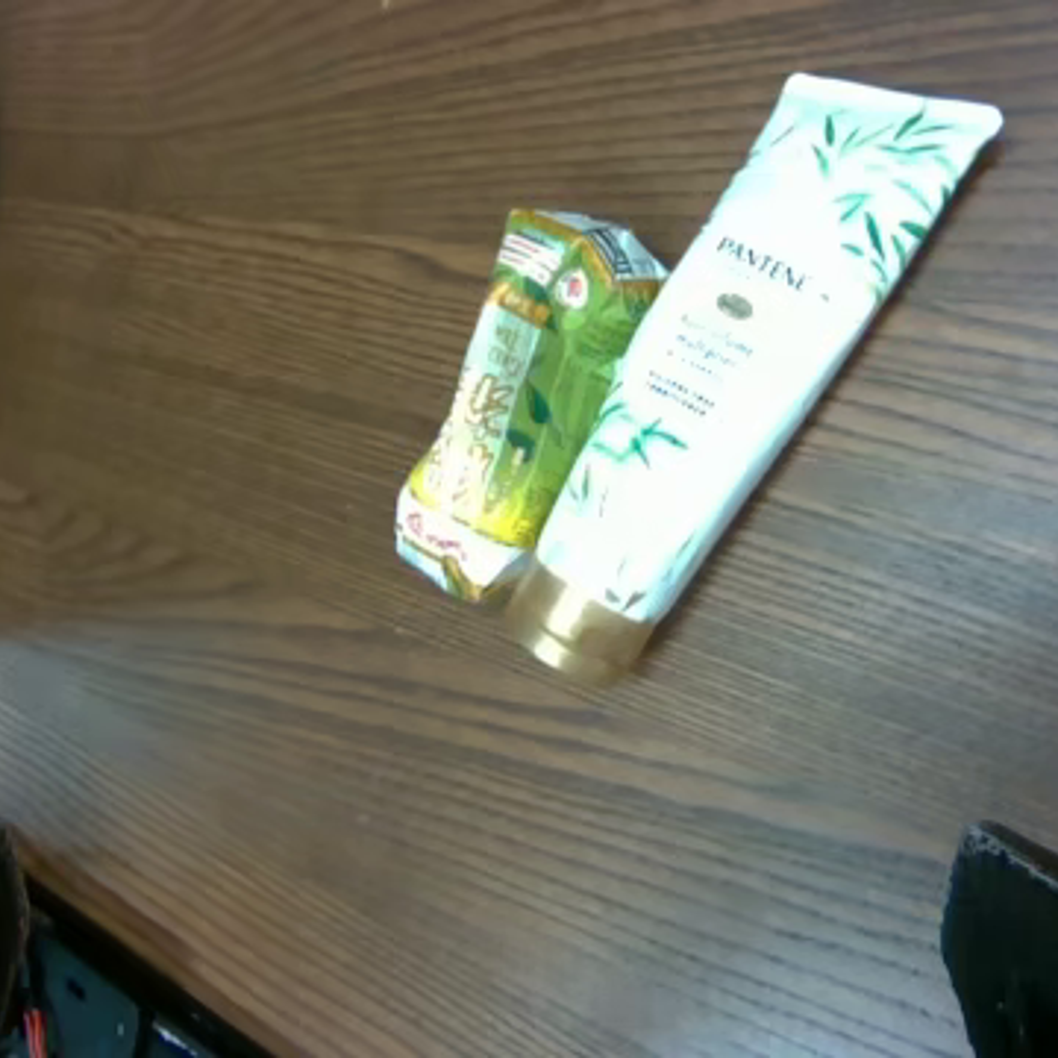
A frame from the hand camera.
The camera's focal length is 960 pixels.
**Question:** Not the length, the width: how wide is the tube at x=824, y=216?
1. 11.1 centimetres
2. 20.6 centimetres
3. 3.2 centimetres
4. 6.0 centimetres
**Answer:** 4

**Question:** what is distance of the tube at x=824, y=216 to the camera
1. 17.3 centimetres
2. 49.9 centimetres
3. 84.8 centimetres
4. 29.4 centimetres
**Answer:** 4

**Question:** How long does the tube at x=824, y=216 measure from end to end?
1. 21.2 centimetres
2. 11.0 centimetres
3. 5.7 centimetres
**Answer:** 1

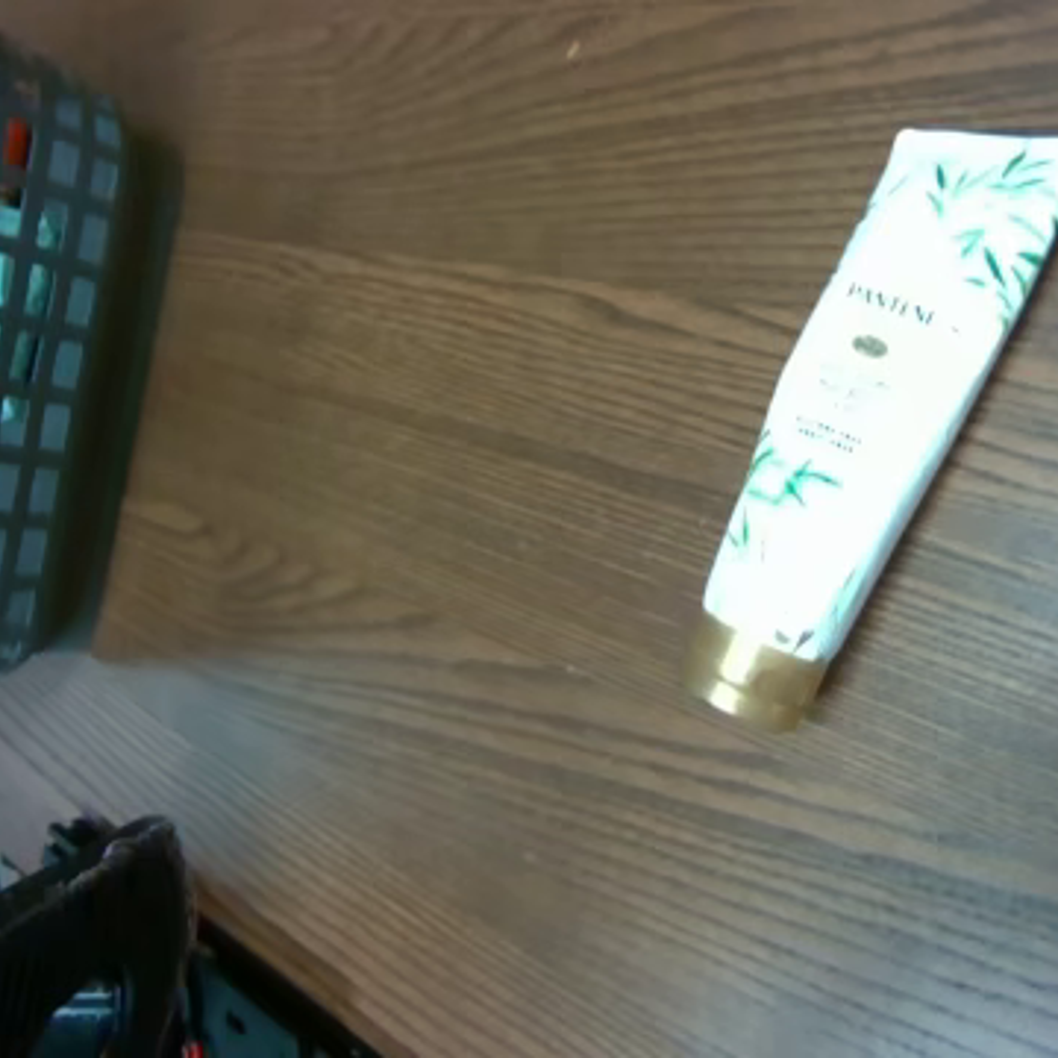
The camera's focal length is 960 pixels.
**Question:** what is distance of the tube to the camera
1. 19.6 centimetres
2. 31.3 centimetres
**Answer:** 2

